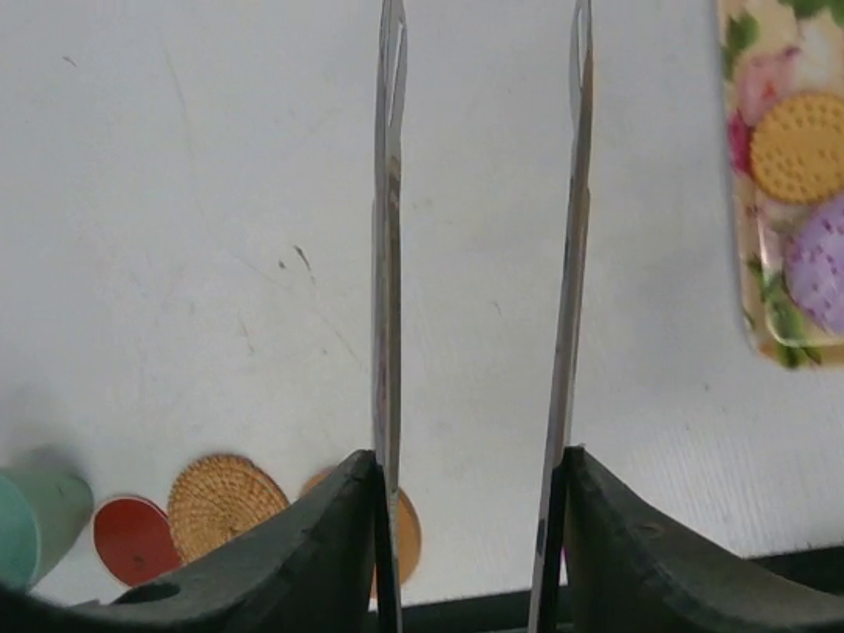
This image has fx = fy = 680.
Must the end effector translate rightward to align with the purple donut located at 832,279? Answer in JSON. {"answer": true}
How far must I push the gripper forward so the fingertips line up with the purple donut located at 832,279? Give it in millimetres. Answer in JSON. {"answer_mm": 136}
